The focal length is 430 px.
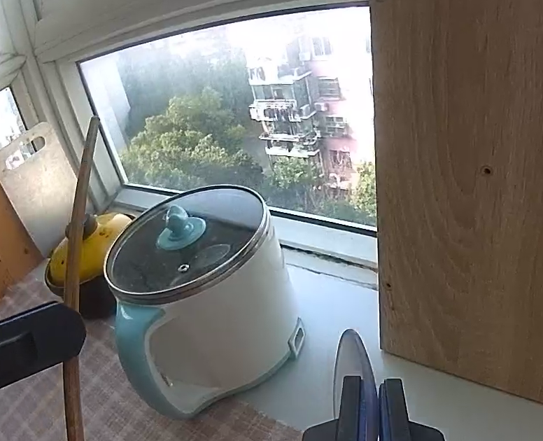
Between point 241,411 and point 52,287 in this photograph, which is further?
point 52,287

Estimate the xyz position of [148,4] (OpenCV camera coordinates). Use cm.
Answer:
(-15.9, -25.9, 46.0)

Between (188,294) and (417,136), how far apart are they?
213 mm

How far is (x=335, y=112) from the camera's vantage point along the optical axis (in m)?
0.479

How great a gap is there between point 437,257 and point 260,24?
0.335 metres

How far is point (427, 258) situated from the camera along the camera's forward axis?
33.2 centimetres

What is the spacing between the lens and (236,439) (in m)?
0.369

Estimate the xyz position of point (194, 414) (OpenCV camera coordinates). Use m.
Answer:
(-0.082, 0.183, 0.386)

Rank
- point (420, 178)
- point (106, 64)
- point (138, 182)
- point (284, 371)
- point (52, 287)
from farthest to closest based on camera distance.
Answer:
point (138, 182)
point (106, 64)
point (52, 287)
point (284, 371)
point (420, 178)

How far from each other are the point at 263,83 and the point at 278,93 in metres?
0.025

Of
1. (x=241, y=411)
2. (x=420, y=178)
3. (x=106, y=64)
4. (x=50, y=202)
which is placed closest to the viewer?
(x=420, y=178)

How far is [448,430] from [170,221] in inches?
12.32

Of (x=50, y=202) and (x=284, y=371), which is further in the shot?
(x=50, y=202)

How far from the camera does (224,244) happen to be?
0.372 meters

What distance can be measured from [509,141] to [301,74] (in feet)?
0.929

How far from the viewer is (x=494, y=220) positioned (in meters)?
0.279

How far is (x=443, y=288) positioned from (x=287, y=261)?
0.269 metres

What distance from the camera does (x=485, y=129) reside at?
25.8 centimetres

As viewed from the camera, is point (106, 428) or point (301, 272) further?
point (301, 272)

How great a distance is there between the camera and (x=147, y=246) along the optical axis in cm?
40.8

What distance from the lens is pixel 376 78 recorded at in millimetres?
299

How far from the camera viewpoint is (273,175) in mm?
604

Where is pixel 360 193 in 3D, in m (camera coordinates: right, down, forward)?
(0.108, -0.034, 0.522)
